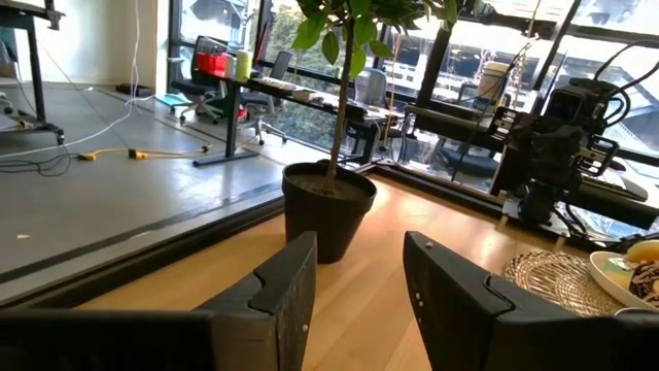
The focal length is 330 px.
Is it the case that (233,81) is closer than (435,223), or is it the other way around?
(435,223)

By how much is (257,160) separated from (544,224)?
3002 mm

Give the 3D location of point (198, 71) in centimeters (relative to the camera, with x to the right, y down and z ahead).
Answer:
(-109.6, -95.9, 270.7)

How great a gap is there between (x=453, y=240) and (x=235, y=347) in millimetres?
583

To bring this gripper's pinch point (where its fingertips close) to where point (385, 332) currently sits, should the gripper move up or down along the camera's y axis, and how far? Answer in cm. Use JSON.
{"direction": "down", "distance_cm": 12.7}

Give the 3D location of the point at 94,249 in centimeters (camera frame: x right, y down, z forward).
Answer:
(-119.4, 30.4, 165.4)

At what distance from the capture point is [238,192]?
2.62 m

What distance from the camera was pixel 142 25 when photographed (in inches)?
178.83

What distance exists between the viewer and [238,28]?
429.4 centimetres

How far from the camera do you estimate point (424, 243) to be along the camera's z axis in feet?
0.30

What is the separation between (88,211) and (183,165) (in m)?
1.00

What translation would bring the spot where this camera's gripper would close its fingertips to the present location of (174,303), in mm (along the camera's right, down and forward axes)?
(-162, 90, 208)

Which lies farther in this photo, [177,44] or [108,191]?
[177,44]

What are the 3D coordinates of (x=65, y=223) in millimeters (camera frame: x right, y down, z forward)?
(-1469, 186, 1813)

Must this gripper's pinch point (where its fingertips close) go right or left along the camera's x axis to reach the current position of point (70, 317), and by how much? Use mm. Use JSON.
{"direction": "left", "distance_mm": 38}

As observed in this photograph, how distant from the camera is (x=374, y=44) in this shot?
394 mm

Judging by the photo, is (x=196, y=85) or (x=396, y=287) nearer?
(x=396, y=287)

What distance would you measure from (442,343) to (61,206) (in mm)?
2479

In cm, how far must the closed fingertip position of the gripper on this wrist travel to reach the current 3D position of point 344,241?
31.8

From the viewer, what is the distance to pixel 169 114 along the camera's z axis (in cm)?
430.9

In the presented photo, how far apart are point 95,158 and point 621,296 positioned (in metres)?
3.22

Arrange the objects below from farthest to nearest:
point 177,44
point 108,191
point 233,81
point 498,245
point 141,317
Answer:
point 177,44 → point 233,81 → point 108,191 → point 498,245 → point 141,317

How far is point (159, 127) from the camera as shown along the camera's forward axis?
12.198 ft

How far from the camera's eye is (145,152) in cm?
297.1

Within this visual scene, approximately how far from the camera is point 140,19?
14.788 feet

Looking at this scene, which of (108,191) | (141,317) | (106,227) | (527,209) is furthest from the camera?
(108,191)

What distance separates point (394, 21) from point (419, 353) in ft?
1.07
